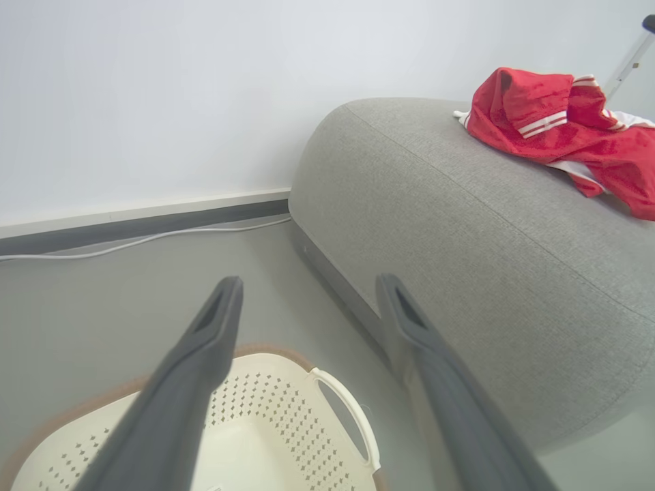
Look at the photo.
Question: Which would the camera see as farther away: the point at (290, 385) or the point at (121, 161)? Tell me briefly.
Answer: the point at (121, 161)

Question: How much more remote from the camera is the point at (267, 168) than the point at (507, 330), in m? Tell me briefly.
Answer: Roughly 0.386 metres.

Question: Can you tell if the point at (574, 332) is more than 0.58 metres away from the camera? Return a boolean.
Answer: false

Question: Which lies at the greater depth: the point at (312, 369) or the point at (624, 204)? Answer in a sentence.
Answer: The point at (624, 204) is further.

